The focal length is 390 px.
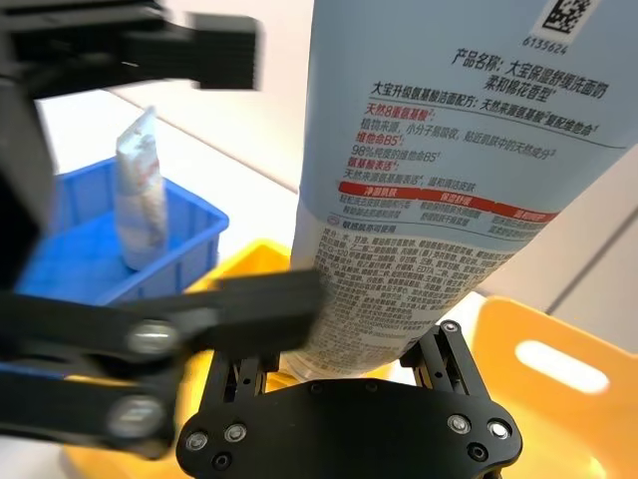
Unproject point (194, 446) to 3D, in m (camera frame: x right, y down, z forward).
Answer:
(-0.033, 0.054, 0.101)

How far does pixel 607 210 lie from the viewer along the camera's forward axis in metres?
0.428

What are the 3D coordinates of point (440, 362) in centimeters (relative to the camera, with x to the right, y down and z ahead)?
(4.2, 4.4, 13.8)

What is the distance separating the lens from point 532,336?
0.368 m

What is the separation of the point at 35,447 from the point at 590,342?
0.457 meters

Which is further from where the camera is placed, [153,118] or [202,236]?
[202,236]

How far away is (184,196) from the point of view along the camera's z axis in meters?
0.442

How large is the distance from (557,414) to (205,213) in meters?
0.425

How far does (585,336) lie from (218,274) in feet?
1.093

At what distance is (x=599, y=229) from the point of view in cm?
44.2

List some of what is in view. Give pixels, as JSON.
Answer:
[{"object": "tall tube", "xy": [439, 180]}]

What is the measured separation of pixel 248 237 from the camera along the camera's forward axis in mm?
522

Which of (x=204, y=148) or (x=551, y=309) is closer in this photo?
(x=551, y=309)

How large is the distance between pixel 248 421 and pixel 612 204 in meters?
0.471

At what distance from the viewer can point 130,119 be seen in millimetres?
666

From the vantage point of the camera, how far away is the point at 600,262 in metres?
0.460

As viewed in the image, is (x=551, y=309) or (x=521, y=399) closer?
(x=521, y=399)

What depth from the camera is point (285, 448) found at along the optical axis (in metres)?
0.099
